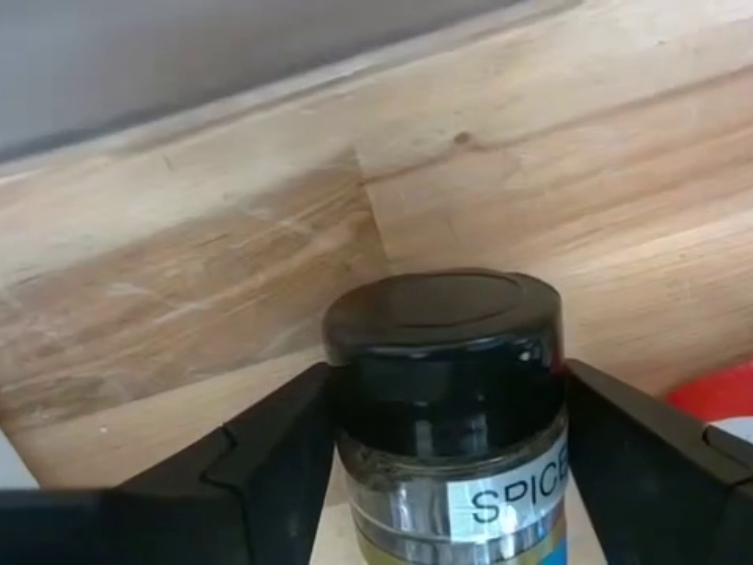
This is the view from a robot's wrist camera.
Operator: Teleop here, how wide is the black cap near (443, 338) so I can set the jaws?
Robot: 4.0 cm
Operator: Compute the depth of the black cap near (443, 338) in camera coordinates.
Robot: 8.3 cm
